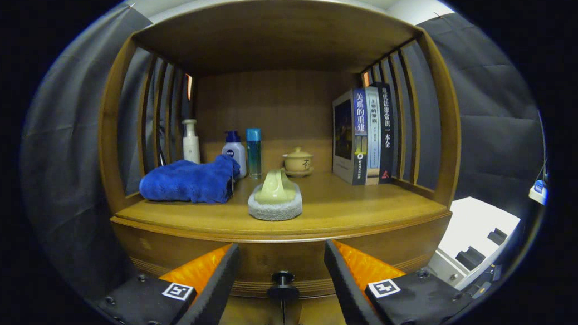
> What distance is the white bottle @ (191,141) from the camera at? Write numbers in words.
seventeen inches
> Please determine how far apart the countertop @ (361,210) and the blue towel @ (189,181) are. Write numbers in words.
ten inches
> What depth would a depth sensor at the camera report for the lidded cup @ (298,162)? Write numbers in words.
eighteen inches
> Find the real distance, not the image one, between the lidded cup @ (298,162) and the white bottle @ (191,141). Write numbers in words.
eleven inches
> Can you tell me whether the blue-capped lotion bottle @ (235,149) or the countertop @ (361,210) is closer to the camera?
the countertop
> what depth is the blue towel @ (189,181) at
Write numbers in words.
ten inches
